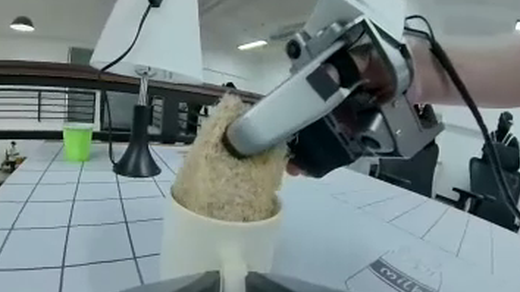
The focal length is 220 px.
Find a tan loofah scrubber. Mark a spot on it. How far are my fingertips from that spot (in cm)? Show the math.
Where the fingertips would meet: pixel (247, 266), depth ≈ 11.0 cm
Tan loofah scrubber: pixel (216, 184), depth ≈ 12.6 cm
Ahead = object depth − fingertip depth = 12.6 − 11.0 = 1.6 cm
Right of the fingertips ≈ -1.7 cm
Down from the fingertips ≈ -4.2 cm
Total distance = √(ahead² + right² + down²) = √(1.6² + (-1.7)² + (-4.2)²) = 4.8 cm
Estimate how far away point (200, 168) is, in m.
0.13
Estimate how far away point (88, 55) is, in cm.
497.8
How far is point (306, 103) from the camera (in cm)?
12.6
